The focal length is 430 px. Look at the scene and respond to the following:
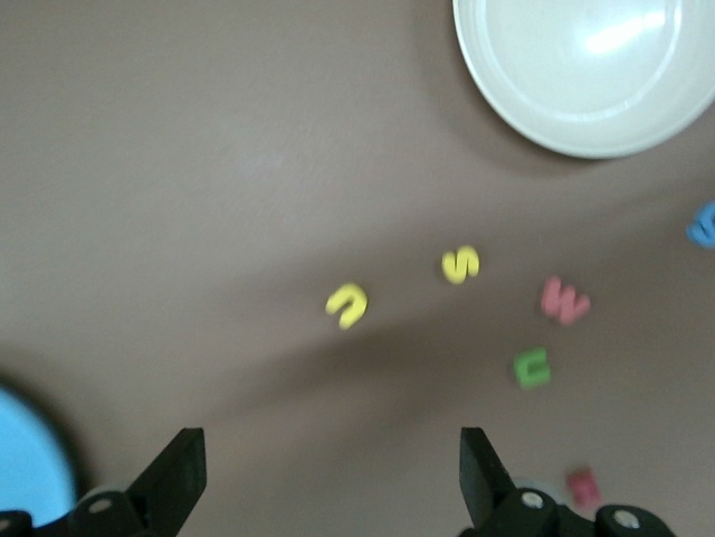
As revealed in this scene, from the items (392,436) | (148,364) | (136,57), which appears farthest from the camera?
(392,436)

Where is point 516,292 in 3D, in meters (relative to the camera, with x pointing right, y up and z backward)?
(0.116, -0.014, -0.322)

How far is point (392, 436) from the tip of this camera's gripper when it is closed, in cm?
18.0

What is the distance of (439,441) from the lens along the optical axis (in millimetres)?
333

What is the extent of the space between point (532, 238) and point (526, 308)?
0.170ft

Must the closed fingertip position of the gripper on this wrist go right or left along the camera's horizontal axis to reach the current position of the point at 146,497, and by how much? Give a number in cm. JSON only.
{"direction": "left", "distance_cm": 4.6}

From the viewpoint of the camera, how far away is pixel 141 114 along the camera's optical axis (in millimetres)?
284

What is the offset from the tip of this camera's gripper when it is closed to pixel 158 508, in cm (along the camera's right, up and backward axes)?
(-4.5, -0.1, 4.8)

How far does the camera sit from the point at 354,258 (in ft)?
1.013

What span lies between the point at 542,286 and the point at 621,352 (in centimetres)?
8.6

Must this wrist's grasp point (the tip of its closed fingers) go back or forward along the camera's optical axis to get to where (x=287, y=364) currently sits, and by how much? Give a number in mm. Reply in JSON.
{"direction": "forward", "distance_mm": 151}

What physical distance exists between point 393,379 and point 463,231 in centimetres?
12.1

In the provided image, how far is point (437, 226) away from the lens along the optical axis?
1.018 ft

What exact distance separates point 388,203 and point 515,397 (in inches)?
7.03

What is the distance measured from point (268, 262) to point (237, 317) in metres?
0.045

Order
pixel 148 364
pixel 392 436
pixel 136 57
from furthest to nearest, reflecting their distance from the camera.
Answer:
pixel 392 436 > pixel 148 364 > pixel 136 57

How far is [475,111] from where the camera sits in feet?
0.988

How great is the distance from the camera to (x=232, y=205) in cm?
29.7

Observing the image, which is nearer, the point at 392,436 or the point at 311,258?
the point at 311,258

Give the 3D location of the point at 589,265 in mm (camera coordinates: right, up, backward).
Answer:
(171, 6, -323)

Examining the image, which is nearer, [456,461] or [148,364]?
[148,364]

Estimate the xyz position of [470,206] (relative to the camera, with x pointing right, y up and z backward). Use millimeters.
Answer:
(79, 48, -310)

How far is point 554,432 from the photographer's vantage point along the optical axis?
339 mm

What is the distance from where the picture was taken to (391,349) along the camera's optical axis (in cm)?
32.0

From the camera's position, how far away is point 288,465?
1.070ft

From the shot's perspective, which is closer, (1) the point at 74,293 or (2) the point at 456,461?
(1) the point at 74,293

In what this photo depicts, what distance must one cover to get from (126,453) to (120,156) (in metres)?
0.213
